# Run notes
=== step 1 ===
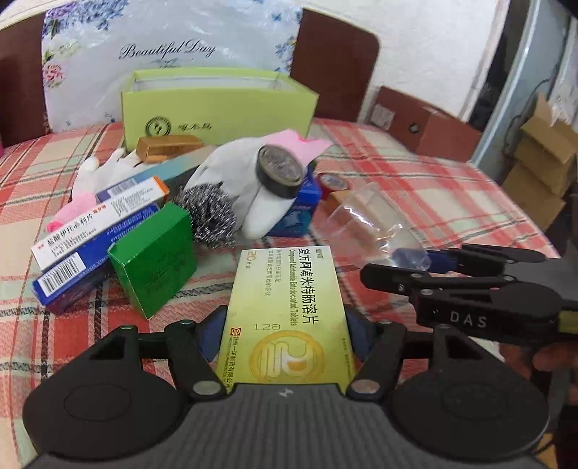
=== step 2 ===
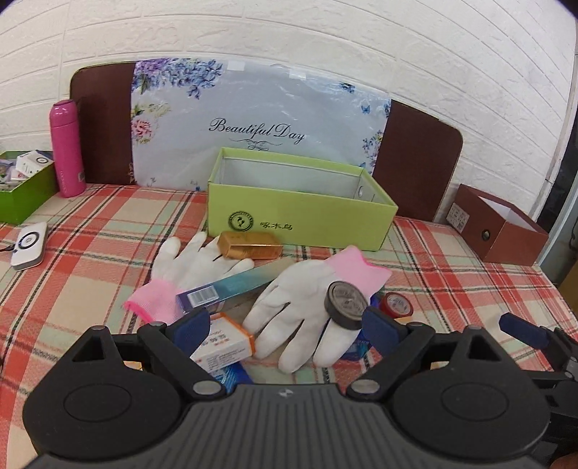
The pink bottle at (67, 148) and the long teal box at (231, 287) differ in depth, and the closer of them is the long teal box.
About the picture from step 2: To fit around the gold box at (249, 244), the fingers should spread 3.5 centimetres.
